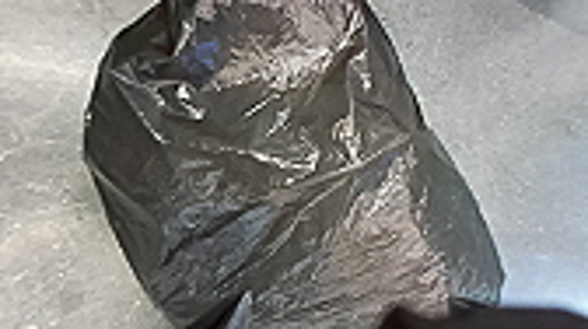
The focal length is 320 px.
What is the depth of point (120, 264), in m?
0.315
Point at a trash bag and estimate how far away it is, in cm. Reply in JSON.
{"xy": [271, 190], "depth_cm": 19.4}
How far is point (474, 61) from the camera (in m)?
0.630
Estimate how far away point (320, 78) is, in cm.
19.9
